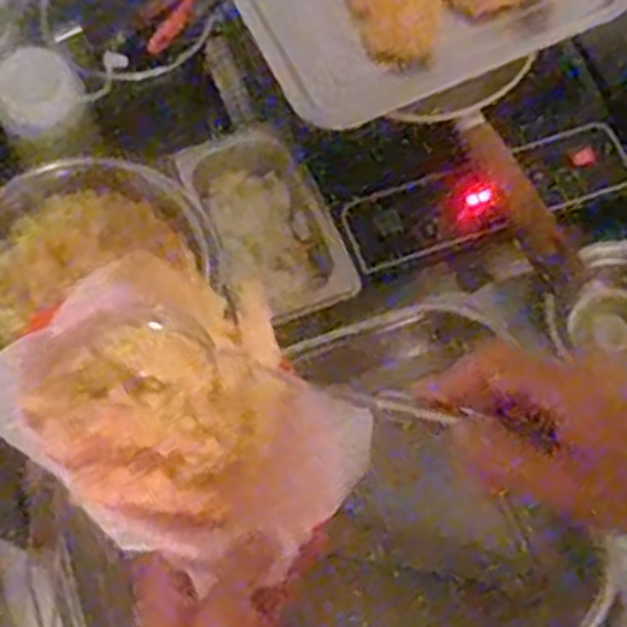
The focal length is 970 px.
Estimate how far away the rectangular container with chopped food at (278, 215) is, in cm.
78.6
